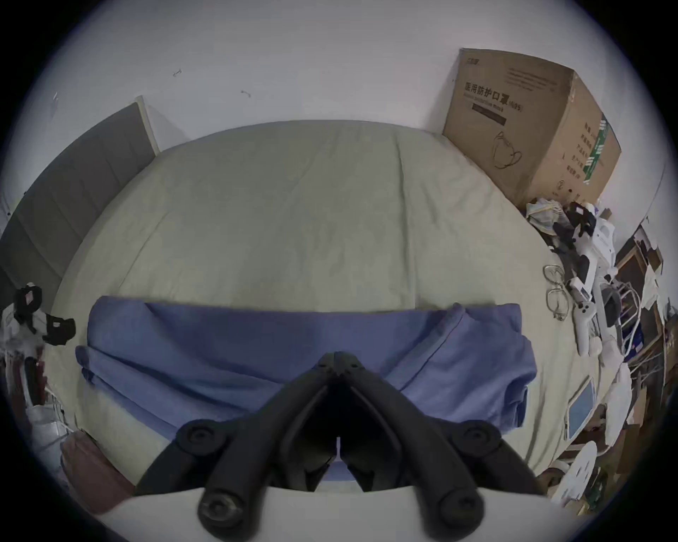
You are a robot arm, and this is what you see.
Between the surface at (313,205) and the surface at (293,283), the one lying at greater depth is the surface at (313,205).
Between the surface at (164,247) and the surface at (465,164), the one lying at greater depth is the surface at (465,164).
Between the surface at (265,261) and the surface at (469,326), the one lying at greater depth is the surface at (265,261).
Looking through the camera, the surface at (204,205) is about 33.2 centimeters away.
